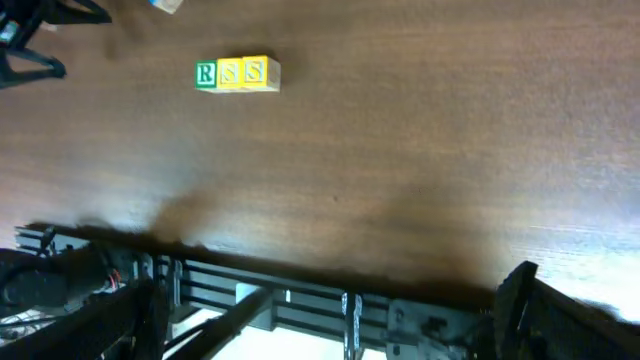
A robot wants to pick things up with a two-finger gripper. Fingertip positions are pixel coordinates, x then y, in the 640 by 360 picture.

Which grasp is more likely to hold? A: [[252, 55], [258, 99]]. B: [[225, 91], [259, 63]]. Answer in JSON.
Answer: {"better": "A", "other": "too_narrow"}

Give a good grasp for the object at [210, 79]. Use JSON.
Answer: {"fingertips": [[242, 54], [242, 101]]}

